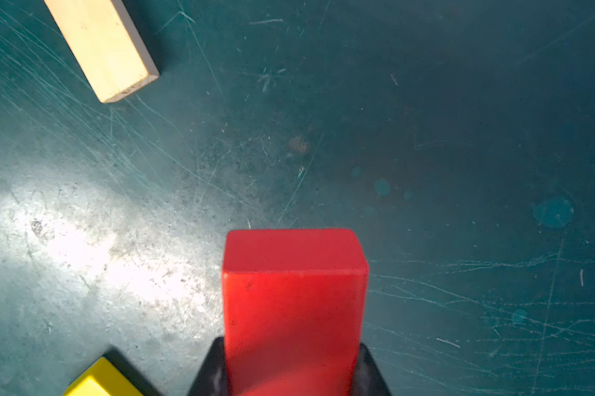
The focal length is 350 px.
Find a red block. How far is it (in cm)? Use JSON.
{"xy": [293, 274], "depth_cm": 7.1}
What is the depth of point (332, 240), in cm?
7.9
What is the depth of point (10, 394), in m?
0.189
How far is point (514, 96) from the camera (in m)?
0.164
